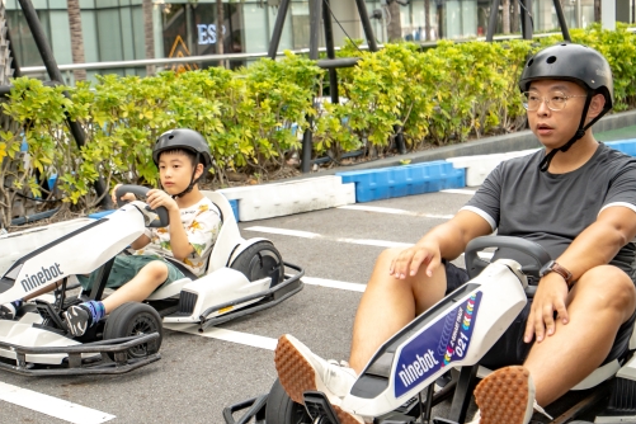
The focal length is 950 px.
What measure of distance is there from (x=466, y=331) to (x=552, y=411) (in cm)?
62

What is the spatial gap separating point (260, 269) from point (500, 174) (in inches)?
72.9

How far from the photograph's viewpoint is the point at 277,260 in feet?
17.9

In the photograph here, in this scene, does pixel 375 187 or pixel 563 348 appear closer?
pixel 563 348

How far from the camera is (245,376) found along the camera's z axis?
4303 mm

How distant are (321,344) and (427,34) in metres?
35.1

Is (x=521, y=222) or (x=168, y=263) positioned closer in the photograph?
(x=521, y=222)

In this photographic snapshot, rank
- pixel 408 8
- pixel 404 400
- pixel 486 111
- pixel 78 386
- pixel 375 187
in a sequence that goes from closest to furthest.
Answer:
pixel 404 400, pixel 78 386, pixel 375 187, pixel 486 111, pixel 408 8

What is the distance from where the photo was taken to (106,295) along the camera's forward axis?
519cm

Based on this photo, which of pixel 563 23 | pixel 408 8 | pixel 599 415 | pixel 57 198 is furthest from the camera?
pixel 408 8

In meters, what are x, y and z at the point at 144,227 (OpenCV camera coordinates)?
(-0.85, 0.08, 4.59)

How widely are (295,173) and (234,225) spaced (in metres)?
3.91

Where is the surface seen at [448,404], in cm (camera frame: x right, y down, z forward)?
(50, 73, 366)

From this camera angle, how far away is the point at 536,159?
12.6 ft

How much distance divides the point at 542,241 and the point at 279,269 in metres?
2.17

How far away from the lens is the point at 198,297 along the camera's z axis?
4.87 meters

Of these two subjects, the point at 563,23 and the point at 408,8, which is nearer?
the point at 563,23

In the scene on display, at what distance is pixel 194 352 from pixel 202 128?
3614 mm

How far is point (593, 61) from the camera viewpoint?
11.6ft

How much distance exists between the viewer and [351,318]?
16.9 ft

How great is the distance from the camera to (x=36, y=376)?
168 inches

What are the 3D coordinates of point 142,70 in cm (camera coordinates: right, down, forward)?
(-467, -377, 2513)

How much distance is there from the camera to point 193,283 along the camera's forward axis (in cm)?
496
